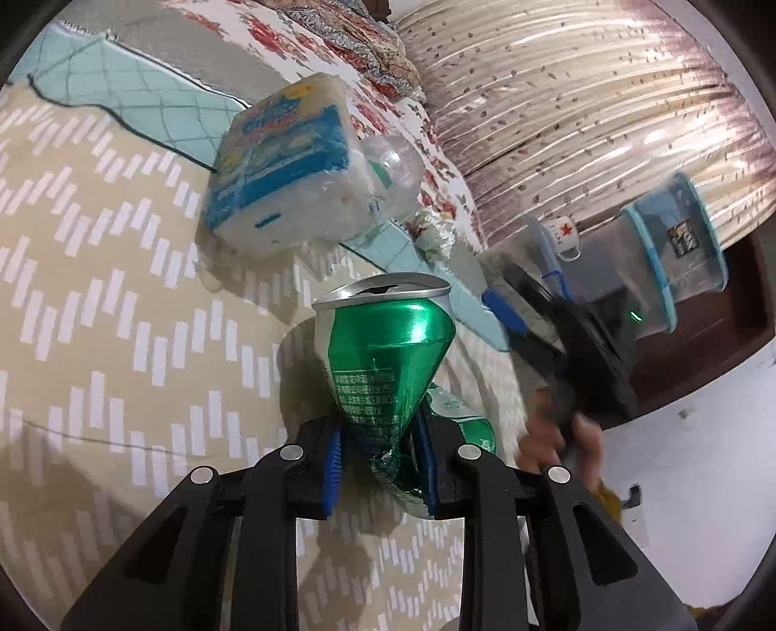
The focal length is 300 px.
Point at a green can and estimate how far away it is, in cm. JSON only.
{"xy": [383, 329], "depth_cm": 8.4}
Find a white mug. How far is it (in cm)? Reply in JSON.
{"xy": [564, 233], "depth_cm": 62.2}
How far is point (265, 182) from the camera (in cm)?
9.1
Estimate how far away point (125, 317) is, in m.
0.068
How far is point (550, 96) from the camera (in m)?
0.983
